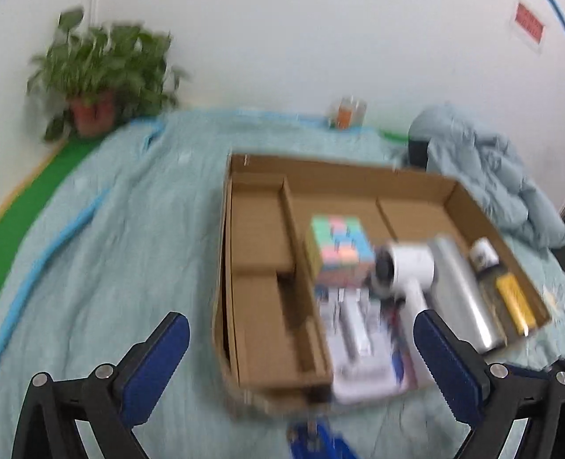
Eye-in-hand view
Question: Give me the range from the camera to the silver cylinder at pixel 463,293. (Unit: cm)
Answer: Somewhere near 24.7 cm.

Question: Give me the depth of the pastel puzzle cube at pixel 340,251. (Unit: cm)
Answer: Looks like 25.4 cm.

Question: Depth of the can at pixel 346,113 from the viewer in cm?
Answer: The can at pixel 346,113 sits about 76.4 cm away.

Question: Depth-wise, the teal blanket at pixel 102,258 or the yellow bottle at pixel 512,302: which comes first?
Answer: It's the yellow bottle.

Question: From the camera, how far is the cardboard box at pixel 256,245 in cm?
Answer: Roughly 31.3 cm from the viewpoint.

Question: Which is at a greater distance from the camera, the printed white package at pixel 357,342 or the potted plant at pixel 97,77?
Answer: It's the potted plant.

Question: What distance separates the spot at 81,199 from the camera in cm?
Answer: Roughly 36.0 cm from the viewpoint.

